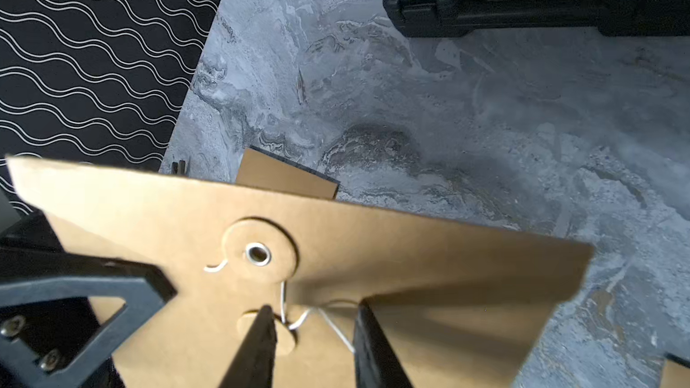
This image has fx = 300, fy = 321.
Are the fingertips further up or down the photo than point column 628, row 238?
The fingertips are further down in the photo.

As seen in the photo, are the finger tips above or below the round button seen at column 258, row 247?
The finger tips appear below the round button seen at column 258, row 247 in the photo.

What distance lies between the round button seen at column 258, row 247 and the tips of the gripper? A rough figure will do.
3 cm in a straight line.

